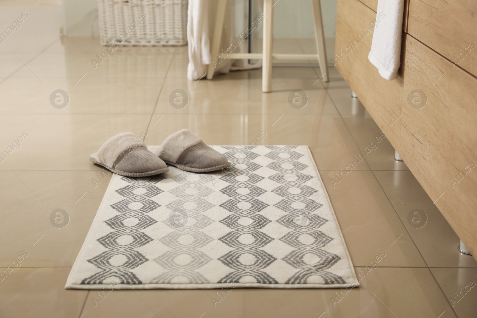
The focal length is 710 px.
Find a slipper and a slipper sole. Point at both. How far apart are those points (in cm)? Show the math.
Slipper: pixel (190, 153), depth ≈ 172.1 cm
Slipper sole: pixel (130, 173), depth ≈ 168.0 cm
Gap in the image plane ≈ 14.5 cm
Depth gap = 172.1 − 168.0 = 4.1 cm
Straight-line distance = √(gap in the image plane² + depth gap²) = √(14.5² + 4.1²) = 15.1 cm
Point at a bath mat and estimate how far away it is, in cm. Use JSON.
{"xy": [218, 229], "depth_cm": 147.8}
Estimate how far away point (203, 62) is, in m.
2.448
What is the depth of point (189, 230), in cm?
147.2
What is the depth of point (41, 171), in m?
1.725
